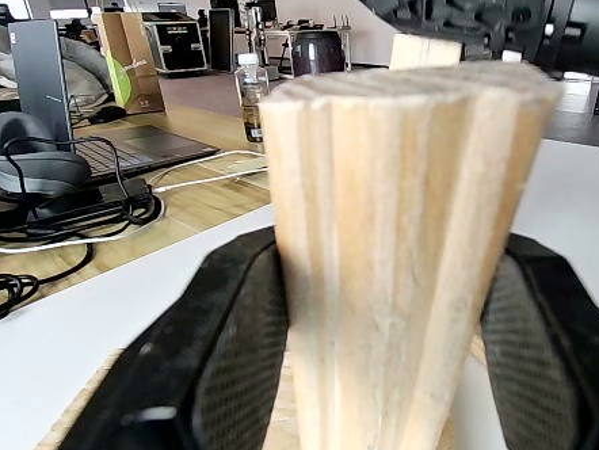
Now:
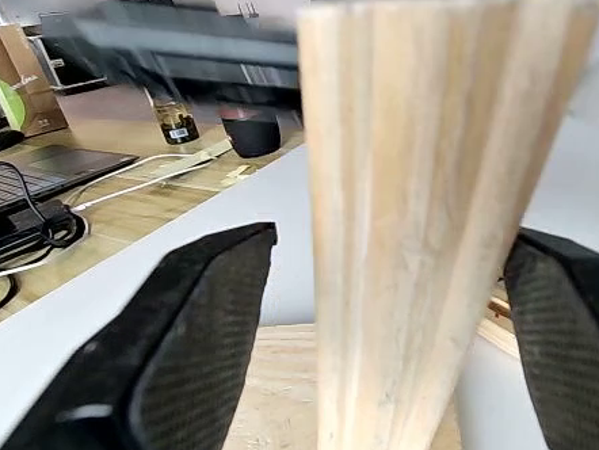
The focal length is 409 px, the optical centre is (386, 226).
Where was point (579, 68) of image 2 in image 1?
moved
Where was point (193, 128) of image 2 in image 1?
hidden
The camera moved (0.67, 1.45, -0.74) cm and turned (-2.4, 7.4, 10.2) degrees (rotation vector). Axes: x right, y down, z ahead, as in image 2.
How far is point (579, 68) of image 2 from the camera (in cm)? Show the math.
Match in image 1: it moved, so can't triangulate
Estimated depth ≈ 6.3 cm
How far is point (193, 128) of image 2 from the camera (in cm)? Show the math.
Match in image 1: hidden, so can't triangulate
Estimated depth ≈ 83.7 cm
